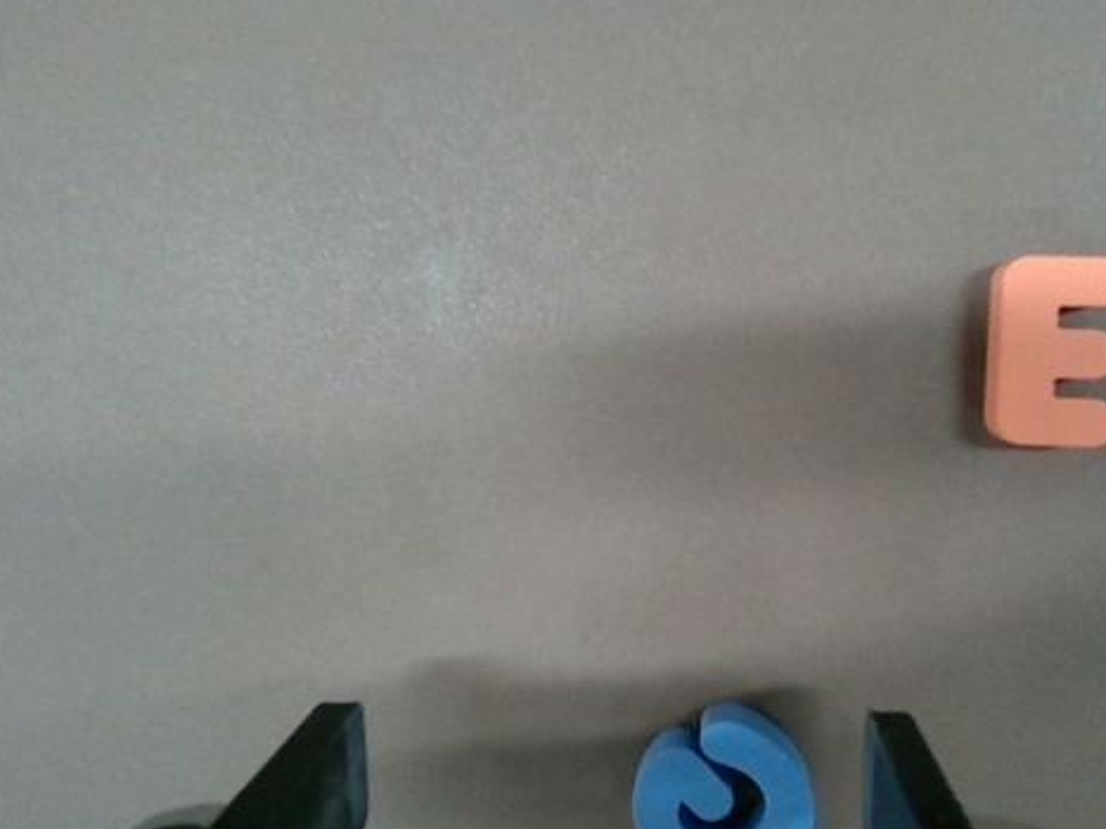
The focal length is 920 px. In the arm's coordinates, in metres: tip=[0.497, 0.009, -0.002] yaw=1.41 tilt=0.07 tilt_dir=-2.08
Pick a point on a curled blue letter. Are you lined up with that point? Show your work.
Curled blue letter: pixel (721, 787)
Where the gripper would land: (619, 743)
Offset right in the image ~ 0.019 m
Offset up in the image ~ -0.005 m
Image right, in the arm's axes = (cos(yaw), sin(yaw)) = (cos(1.41), sin(1.41)) = (0.160, 0.987)
Image up, in the arm's axes = (-sin(yaw), cos(yaw)) = (-0.987, 0.160)
Move = offset right * image right + offset up * image up = 0.019 * (0.160, 0.987) + (-0.005) * (-0.987, 0.160) = (0.008, 0.018) m
New position = tip + move = (0.497, 0.009) + (0.008, 0.018) = (0.505, 0.027) m
Distance to move = sqrt(0.008**2 + 0.018**2) = 0.01970 m
Lined up (within 0.02 m)? 0.01970 < 0.02, so yes
